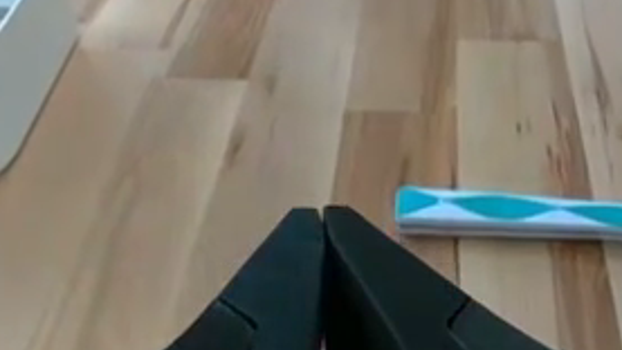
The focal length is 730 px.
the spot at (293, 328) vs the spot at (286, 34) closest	spot at (293, 328)
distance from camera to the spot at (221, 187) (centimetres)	26.8
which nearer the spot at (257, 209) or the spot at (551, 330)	spot at (551, 330)
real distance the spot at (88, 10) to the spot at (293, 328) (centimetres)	33.5
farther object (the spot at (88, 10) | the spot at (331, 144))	spot at (88, 10)
